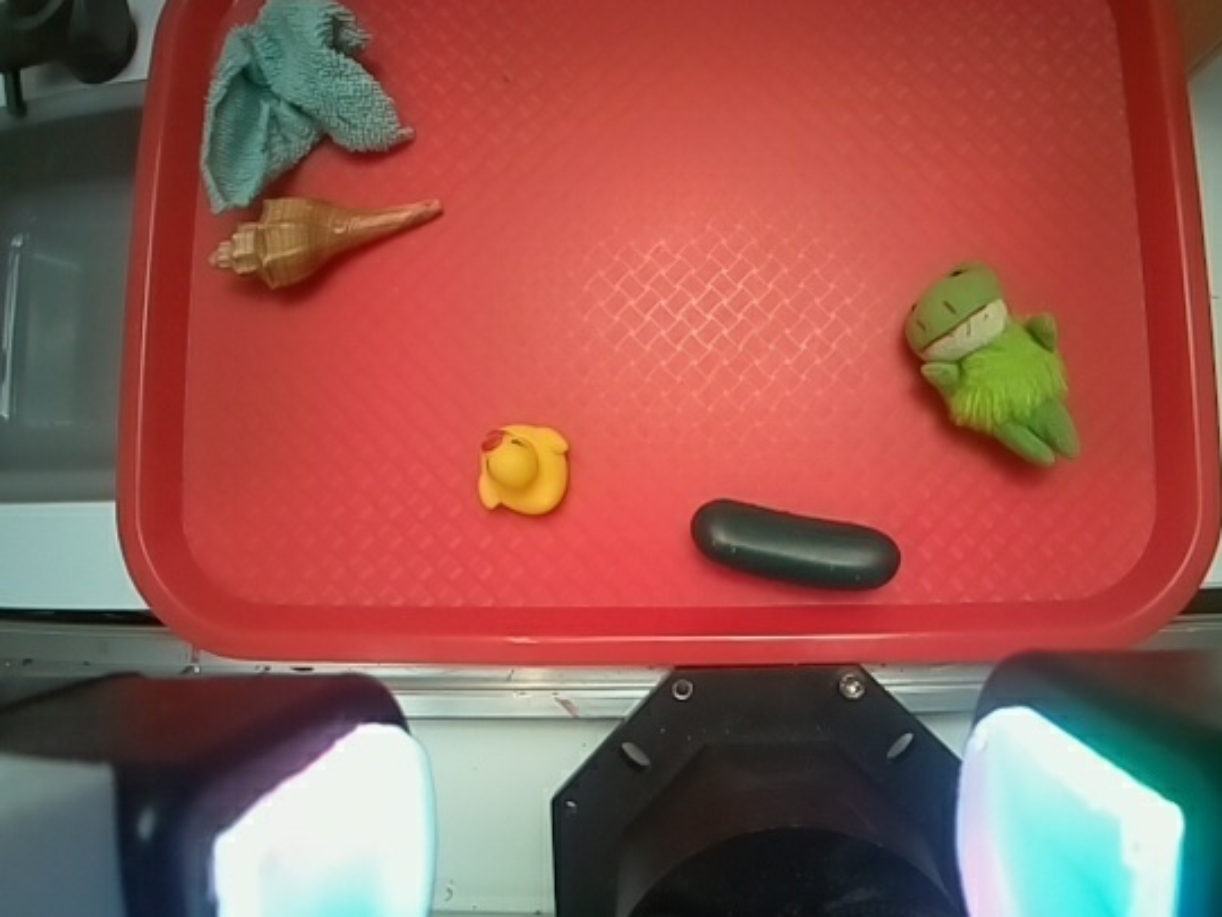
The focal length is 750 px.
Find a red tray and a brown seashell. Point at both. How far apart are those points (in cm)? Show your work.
Red tray: at (659, 125), depth ≈ 33.1 cm
Brown seashell: at (313, 241), depth ≈ 31.6 cm
Offset across the image ≈ 15.9 cm
Depth offset = 33.1 - 31.6 = 1.5 cm
Total distance = √(offset across the image² + depth offset²) = √(15.9² + 1.5²) = 16.0 cm
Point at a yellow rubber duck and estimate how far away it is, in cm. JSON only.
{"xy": [523, 469], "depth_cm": 30.5}
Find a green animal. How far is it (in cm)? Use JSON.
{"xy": [994, 358], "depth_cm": 29.2}
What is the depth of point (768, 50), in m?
0.333
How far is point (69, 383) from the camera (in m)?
0.351
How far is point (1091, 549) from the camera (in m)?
0.317
